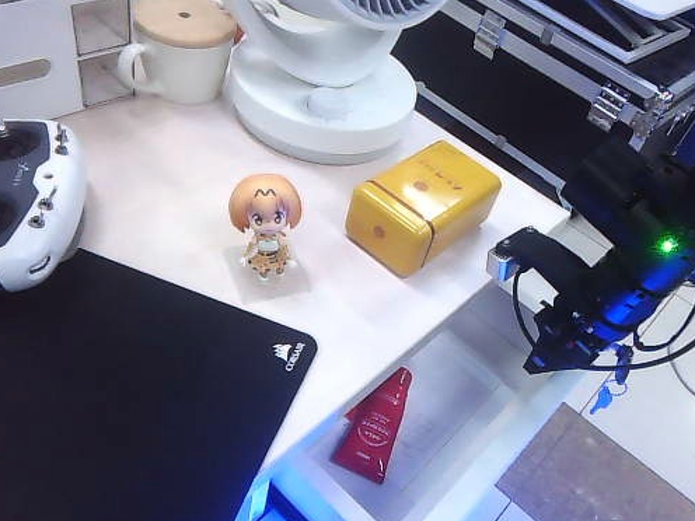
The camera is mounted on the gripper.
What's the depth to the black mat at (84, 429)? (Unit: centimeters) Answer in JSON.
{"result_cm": 43}
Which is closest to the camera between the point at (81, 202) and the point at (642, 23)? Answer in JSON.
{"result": "point at (81, 202)"}
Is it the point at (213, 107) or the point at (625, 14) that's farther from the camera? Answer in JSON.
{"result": "point at (625, 14)"}
